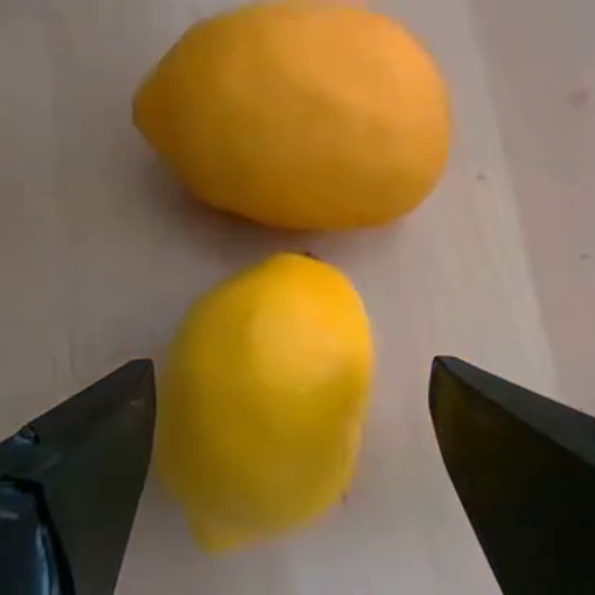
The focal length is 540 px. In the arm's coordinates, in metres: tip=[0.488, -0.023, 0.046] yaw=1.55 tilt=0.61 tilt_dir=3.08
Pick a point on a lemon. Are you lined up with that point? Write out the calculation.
Lemon: pixel (265, 399)
Going straight down, the gripper lands at: (287, 387)
Error right in the image ≈ -0.005 m
Error up in the image ≈ -0.003 m
Image right, in the arm's axes = (cos(yaw), sin(yaw)) = (cos(1.55), sin(1.55)) = (0.021, 1.000)
Image up, in the arm's axes = (-sin(yaw), cos(yaw)) = (-1.000, 0.021)
Move = error right × image right + error up × image up = -0.005 × (0.021, 1.000) + (-0.003) × (-1.000, 0.021) = (0.003, -0.005) m
Goal = tip + move = (0.488, -0.023) + (0.003, -0.005) = (0.491, -0.028) m
Distance to move = √(0.003² + (-0.005)²) = 0.006 m
Lined up (within 0.02 m)? 0.006 < 0.02, so yes
